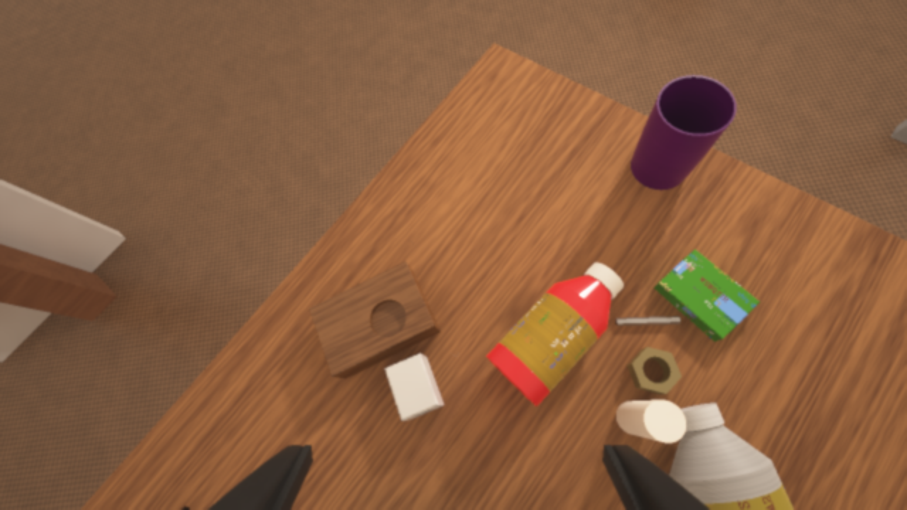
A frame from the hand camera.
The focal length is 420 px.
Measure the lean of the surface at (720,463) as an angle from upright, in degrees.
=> 51 deg
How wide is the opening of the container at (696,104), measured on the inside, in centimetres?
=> 5 centimetres
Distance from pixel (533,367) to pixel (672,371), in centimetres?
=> 11 centimetres
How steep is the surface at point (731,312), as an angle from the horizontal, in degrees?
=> 0 deg
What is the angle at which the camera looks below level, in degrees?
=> 69 deg
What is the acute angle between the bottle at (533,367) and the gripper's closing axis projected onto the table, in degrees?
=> 45 deg
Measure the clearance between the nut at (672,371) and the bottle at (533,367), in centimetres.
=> 3 centimetres
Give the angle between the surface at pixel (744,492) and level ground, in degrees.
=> 4 deg
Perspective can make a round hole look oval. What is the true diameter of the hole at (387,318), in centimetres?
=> 3 centimetres
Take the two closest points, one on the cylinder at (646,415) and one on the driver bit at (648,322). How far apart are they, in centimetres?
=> 6 centimetres
